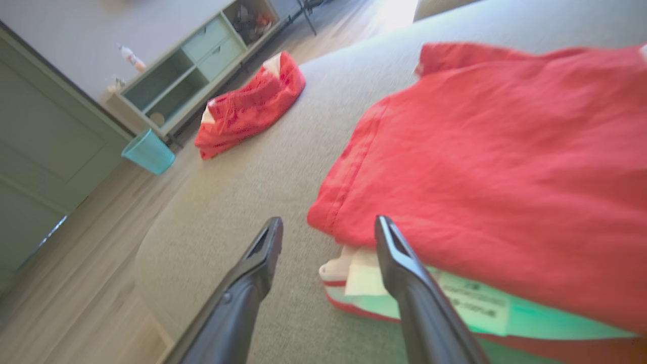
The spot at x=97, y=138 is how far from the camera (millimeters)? 2184
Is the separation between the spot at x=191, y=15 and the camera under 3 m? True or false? true
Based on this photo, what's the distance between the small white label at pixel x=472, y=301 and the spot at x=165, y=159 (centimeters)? 206.4
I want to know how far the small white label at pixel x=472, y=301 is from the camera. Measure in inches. 3.8
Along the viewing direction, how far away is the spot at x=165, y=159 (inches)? 68.9
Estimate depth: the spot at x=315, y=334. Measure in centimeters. 15.2
